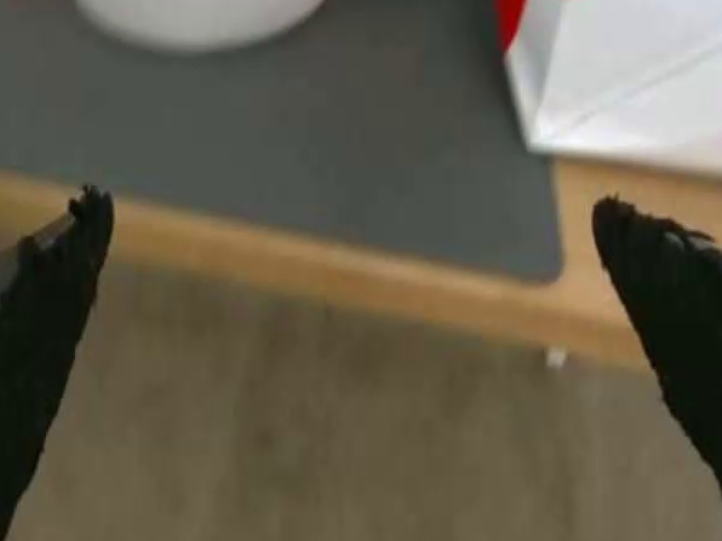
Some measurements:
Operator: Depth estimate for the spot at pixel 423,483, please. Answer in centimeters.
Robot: It's roughly 107.8 cm from the lens.
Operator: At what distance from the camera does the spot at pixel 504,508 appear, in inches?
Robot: Depth: 42.2 in.
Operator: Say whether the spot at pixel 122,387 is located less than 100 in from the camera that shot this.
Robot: Yes.
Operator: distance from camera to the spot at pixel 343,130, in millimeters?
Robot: 328 mm from the camera.
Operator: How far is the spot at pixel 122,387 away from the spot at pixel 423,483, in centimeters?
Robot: Roughly 57.3 cm.
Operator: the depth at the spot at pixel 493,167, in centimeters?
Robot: 31.8 cm or so.
